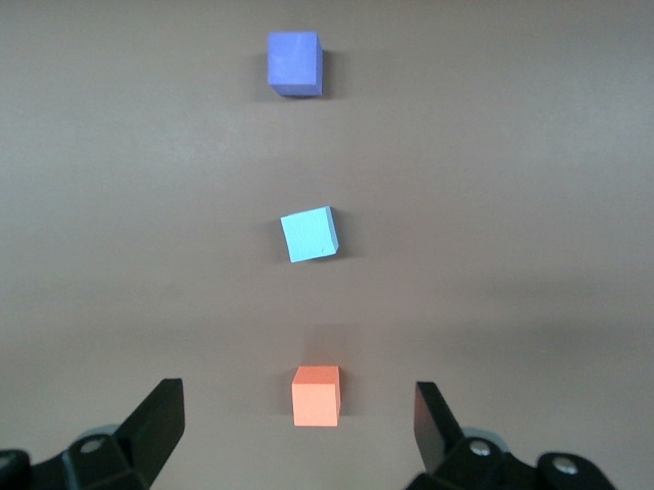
1. Find the distance between the blue block near [293, 51] and the camera.
(A) 19 in (B) 34 in
A
2. Would the orange block near [317, 387] go between two walls 5.3 in apart?
(A) No (B) Yes
B
3. distance camera the orange block near [317, 387]
(A) 21 in (B) 15 in (C) 7 in (D) 10 in
A
